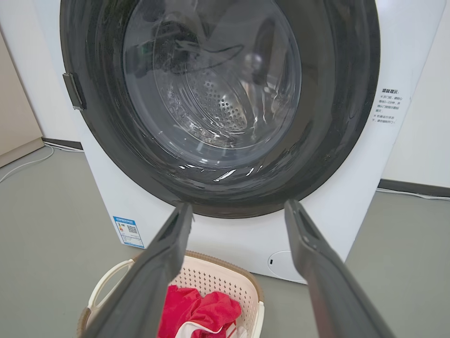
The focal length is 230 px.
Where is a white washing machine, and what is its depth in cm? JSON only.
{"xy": [242, 96], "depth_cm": 39.6}
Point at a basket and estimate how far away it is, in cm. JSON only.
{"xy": [210, 275], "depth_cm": 49.8}
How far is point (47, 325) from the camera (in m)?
0.512
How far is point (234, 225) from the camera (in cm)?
51.0
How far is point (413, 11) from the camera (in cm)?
25.6
